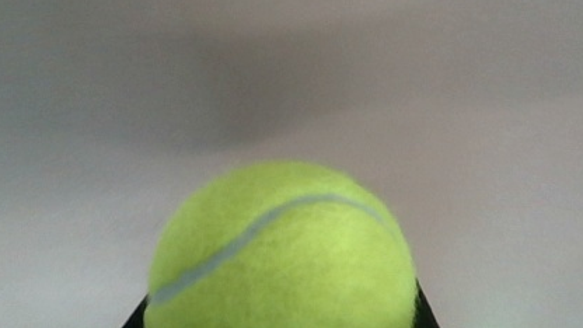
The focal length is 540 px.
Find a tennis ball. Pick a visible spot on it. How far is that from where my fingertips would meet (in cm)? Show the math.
Where the fingertips would meet: pixel (287, 297), depth ≈ 16.4 cm
Tennis ball: pixel (280, 309), depth ≈ 10.0 cm
Ahead = object depth - fingertip depth = 10.0 - 16.4 = -6.4 cm
Right of the fingertips ≈ 0.3 cm
Down from the fingertips ≈ -2.1 cm
Distance = sqrt(ahead^2 + right^2 + down^2) = sqrt((-6.4)^2 + 0.3^2 + (-2.1)^2) = 6.7 cm
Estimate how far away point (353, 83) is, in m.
0.237
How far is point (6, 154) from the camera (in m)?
0.259
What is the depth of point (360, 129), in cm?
25.4
